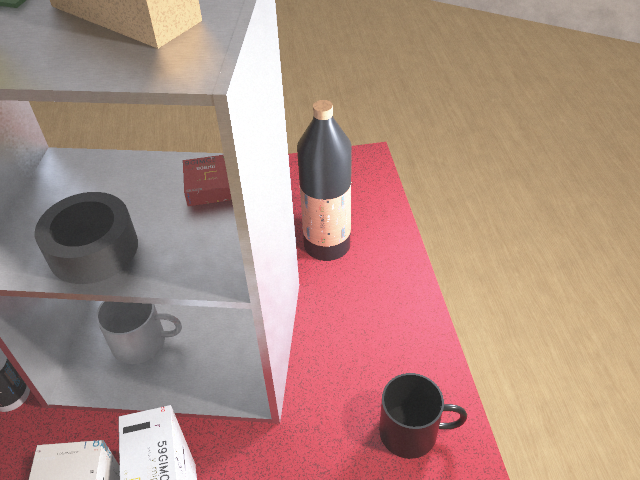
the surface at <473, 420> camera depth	951mm
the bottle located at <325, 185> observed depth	1033mm
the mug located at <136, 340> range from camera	979mm
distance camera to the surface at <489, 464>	905mm
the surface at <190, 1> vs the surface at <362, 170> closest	the surface at <190, 1>
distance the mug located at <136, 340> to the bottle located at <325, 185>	382mm
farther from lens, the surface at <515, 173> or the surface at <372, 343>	the surface at <515, 173>
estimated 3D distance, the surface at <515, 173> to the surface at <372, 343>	1528mm
